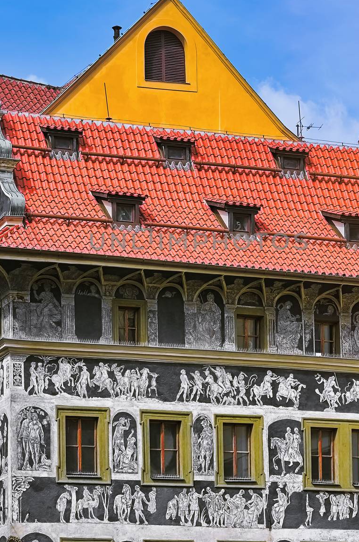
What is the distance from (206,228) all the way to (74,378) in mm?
5598

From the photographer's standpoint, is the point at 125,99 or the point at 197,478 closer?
the point at 197,478

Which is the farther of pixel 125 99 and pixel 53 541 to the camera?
pixel 125 99

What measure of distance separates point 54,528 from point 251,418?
19.5 feet

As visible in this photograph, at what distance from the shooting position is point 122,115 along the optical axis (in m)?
49.4

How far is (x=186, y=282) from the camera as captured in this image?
42.3m

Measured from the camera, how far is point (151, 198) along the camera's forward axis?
44.1m

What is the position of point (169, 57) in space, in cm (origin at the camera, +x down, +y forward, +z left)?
(-647, 5067, 29)

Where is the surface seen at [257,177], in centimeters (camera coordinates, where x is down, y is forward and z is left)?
(-260, 4628, -217)

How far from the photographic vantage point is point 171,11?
50.8 meters

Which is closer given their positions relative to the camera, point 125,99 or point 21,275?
point 21,275

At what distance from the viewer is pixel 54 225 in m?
41.6

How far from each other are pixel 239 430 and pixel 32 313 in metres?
6.13

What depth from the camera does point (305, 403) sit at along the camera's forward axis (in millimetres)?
43042

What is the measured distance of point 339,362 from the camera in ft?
143

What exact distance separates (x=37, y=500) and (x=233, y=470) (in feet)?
17.3

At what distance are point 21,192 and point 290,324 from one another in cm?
773

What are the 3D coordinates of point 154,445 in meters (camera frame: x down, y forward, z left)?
(4.33, 41.47, 0.62)

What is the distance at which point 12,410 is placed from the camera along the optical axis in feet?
132

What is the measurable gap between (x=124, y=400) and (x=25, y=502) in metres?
3.59

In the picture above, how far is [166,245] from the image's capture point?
4238 cm
